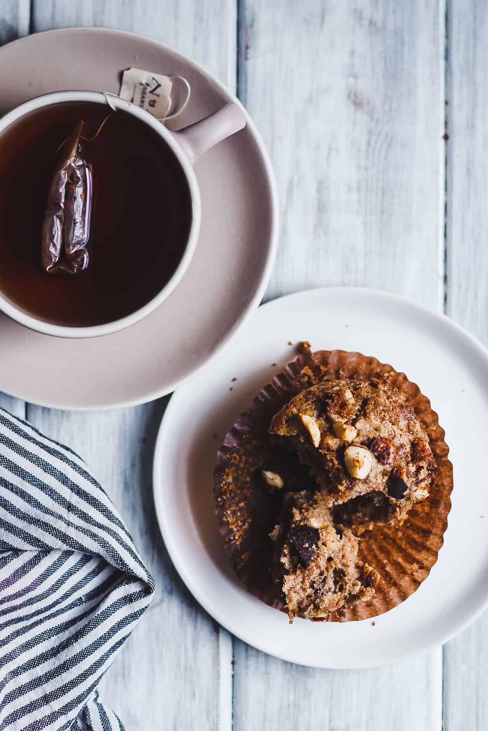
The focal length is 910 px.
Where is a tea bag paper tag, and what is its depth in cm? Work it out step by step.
Pixel: (147, 91)
Opposite edges: (122, 75), (170, 106)
Apparent size = sqrt((170 - 122)^2 + (106 - 75)^2) = 57 px
Actual size: about 2.3 cm
Depth = focal length * actual size / apparent size = 910 * 2.3 / 57 = 36.7 cm
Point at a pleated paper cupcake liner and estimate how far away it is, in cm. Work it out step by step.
Pixel: (263, 508)
Opposite edges: (238, 420), (429, 569)
Apparent size = sqrt((429 - 238)^2 + (569 - 420)^2) = 242 px
Actual size: about 10.4 cm
Depth = focal length * actual size / apparent size = 910 * 10.4 / 242 = 39.1 cm
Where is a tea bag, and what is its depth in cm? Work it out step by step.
Pixel: (69, 211)
Opposite edges: (60, 272), (80, 120)
Apparent size = sqrt((80 - 60)^2 + (272 - 120)^2) = 153 px
Actual size: about 5.8 cm
Depth = focal length * actual size / apparent size = 910 * 5.8 / 153 = 34.5 cm
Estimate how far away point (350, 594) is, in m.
0.375
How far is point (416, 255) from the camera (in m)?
0.422
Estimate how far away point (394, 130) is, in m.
0.419
